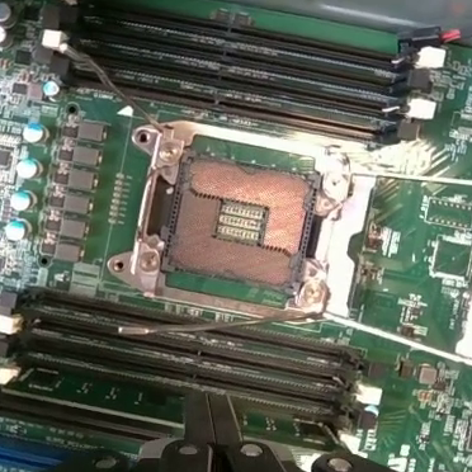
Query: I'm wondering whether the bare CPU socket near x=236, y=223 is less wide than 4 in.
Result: yes
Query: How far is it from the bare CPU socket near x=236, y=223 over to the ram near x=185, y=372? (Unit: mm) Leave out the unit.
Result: 67
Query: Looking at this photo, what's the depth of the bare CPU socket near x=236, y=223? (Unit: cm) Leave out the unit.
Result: 21.4
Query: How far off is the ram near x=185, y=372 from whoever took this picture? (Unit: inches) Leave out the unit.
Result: 8.4
